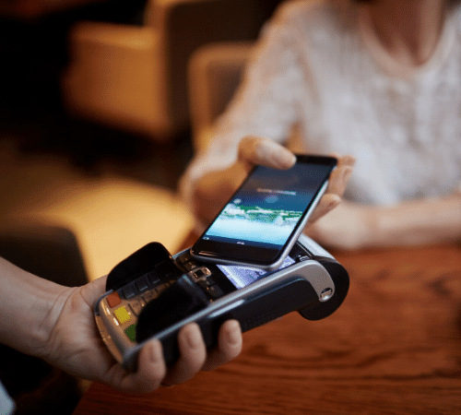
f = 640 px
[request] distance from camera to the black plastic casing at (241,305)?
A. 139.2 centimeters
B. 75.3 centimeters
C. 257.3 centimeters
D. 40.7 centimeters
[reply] D
